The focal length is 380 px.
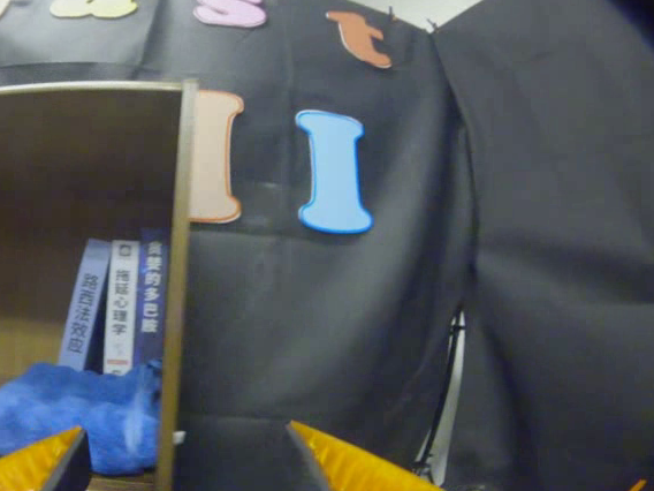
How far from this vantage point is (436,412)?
2.897 ft

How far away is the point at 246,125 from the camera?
74.8 cm

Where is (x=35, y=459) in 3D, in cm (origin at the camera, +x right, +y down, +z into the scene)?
(-8.9, 8.2, 7.6)

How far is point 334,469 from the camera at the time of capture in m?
0.106

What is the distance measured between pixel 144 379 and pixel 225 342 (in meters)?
0.321

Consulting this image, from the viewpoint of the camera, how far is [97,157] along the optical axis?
407 mm

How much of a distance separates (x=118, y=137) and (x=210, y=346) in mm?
443

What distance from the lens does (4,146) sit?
323 millimetres

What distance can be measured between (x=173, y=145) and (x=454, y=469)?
103.9cm

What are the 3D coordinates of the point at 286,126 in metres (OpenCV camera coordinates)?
(-0.072, -0.300, 0.795)

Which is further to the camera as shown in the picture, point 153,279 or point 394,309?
point 394,309

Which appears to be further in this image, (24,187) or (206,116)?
(206,116)

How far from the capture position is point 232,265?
2.234 ft

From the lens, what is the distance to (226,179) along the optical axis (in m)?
0.705

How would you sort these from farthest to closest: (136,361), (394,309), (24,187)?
1. (394,309)
2. (24,187)
3. (136,361)

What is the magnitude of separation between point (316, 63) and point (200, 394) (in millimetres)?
921

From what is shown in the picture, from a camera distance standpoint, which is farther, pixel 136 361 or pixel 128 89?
pixel 136 361

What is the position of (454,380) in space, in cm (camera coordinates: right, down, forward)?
(36.2, 37.6, 89.9)

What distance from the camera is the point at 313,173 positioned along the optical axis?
79.2 cm

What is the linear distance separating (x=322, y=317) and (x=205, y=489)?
0.462 metres

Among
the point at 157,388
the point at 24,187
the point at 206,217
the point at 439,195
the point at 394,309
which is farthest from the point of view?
the point at 439,195

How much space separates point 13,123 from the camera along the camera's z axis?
283mm

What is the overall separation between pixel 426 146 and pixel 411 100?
0.599 ft
